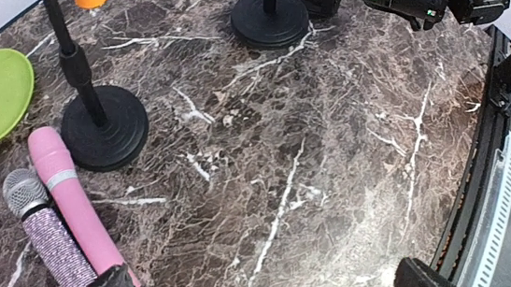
If a perception system reported the purple glitter microphone at pixel (25, 194)'s side relative to the gripper in the camera view with left and right swapped by a bug, which side would it report, right or left? Format: JSON -> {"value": "right"}
Pulling the black stand at pixel (106, 122) toward the side edge of the photo it's farthest from: left or right? Format: JSON -> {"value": "right"}
If one arm comes in from the left edge of the photo and another from the right, which arm is nearer to the black stand at pixel (106, 122), left or right? Format: JSON -> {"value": "left"}
Should a rope on the purple glitter microphone at pixel (25, 194) be pulled leftwards to centre it in the frame? Format: JSON -> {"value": "no"}
